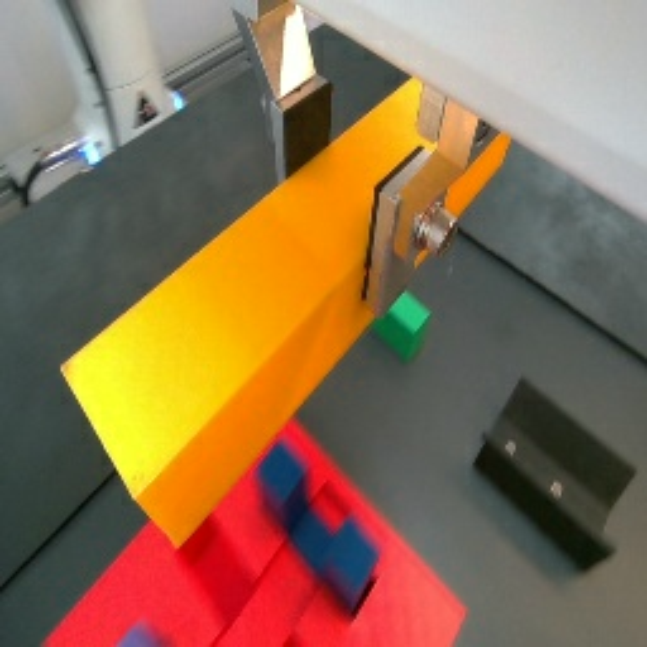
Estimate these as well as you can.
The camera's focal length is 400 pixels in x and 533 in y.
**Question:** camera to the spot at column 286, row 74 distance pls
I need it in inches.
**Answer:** 5.6 in.

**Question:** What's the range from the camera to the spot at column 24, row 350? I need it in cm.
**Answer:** 36.8 cm.

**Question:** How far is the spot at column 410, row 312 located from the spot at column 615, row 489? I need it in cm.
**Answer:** 23.9 cm.

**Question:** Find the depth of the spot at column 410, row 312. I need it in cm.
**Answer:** 45.9 cm.

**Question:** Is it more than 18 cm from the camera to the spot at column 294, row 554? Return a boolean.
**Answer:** True

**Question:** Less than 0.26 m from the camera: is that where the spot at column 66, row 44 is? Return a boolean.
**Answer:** False

